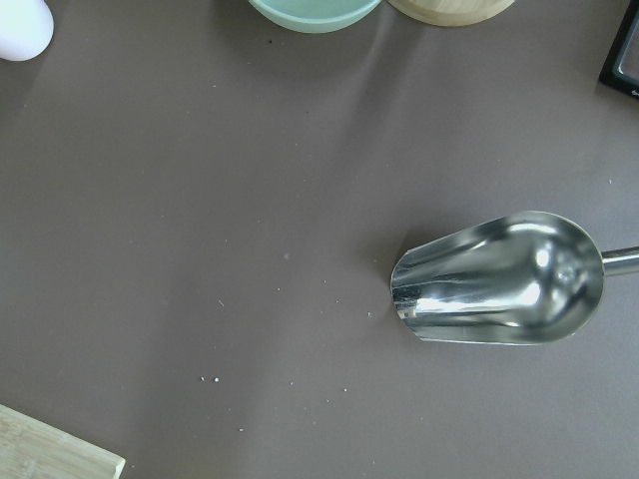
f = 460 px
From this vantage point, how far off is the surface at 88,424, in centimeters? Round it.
The camera is 36 centimeters from the surface at 88,424.
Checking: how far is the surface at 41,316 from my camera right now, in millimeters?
Close to 364 millimeters.
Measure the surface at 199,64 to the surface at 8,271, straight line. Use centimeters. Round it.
approx 22 centimeters
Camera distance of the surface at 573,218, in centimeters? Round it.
38 centimeters, roughly.
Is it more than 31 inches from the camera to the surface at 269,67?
No
